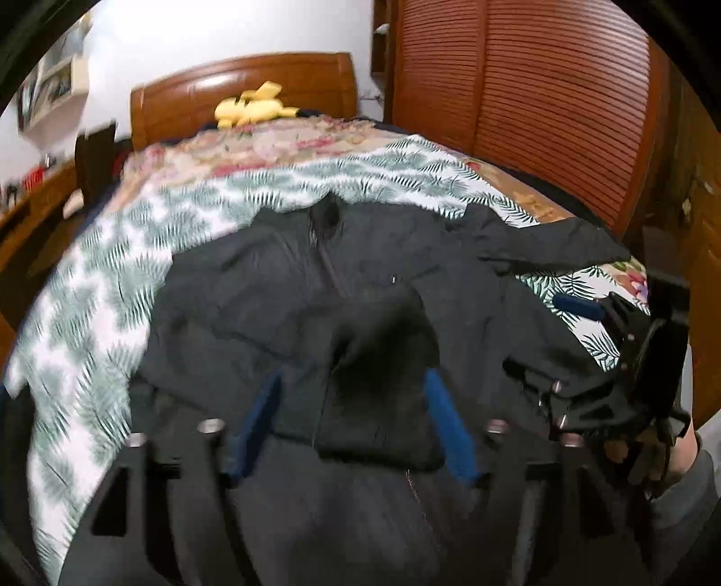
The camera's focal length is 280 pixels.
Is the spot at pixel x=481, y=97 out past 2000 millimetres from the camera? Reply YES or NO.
NO
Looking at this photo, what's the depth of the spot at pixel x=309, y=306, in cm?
30.7 centimetres
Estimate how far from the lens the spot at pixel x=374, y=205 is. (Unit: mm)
495 millimetres
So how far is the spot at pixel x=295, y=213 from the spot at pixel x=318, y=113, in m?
1.234 metres
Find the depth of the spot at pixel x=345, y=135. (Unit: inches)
42.9 inches
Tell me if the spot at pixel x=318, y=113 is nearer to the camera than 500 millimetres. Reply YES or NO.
NO
